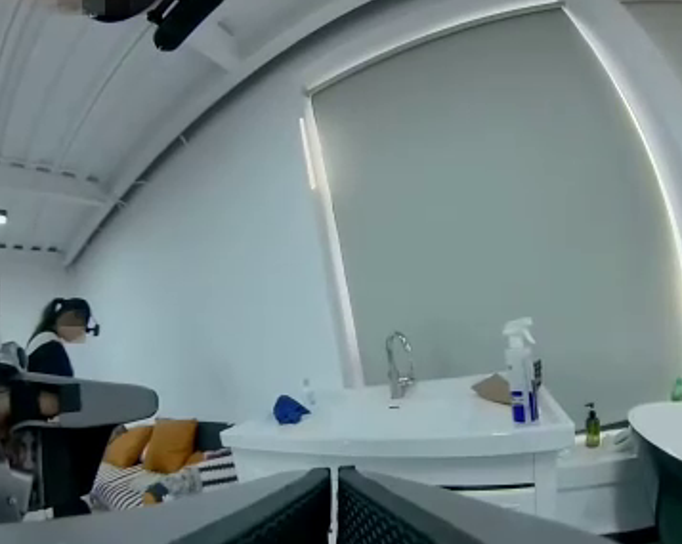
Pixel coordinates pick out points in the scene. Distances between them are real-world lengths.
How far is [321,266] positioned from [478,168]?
824 mm

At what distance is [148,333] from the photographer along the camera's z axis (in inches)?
75.93

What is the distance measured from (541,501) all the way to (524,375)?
295mm

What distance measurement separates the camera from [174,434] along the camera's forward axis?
1462 millimetres

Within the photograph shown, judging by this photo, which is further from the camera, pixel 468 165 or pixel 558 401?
pixel 468 165

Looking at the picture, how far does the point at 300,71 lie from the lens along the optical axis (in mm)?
1547

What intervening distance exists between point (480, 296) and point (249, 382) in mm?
1215

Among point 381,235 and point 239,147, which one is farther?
point 239,147

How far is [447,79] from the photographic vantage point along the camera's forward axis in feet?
4.340

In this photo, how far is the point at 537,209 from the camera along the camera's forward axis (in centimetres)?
109.4

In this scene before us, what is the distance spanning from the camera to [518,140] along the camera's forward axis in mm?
1155

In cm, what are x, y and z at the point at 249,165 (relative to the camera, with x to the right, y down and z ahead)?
(-51.5, -62.2, 160.9)

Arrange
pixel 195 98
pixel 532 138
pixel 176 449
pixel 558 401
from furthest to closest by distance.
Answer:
pixel 195 98, pixel 176 449, pixel 532 138, pixel 558 401

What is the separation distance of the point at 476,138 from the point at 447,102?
0.248 metres

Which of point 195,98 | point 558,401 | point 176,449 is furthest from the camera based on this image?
point 195,98

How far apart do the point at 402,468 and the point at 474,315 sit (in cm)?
75.8

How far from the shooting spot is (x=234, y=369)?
4.829ft

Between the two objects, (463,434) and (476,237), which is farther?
(476,237)

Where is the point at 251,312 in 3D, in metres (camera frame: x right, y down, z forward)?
(-0.471, 0.201, 1.459)

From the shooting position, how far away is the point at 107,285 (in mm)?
2368

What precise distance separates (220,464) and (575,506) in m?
1.526

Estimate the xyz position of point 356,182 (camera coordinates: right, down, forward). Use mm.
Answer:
(77, -459, 1474)

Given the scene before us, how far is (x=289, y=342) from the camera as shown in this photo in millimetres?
1327
